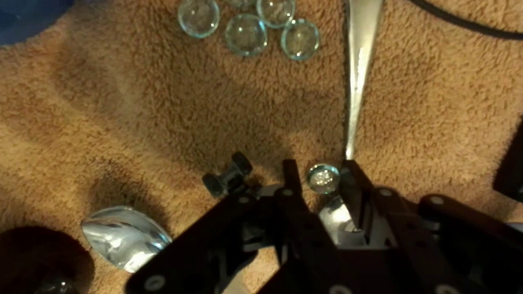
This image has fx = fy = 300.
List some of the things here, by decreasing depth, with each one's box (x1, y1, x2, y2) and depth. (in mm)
- silver spoon: [81, 206, 172, 273]; 151 mm
- dark brown round object: [0, 227, 94, 294]; 146 mm
- silver spoon: [345, 0, 383, 160]; 146 mm

